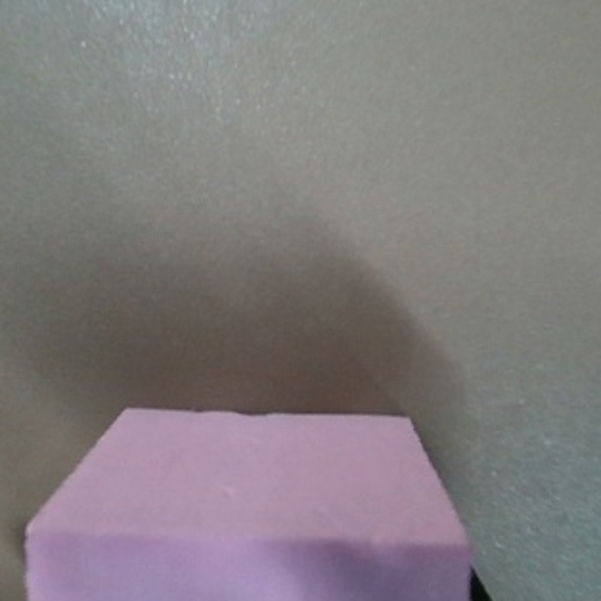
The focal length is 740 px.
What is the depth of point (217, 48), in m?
0.148
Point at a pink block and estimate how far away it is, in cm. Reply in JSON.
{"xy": [249, 582], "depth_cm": 10.3}
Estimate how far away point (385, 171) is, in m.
0.151
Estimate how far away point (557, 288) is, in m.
0.154
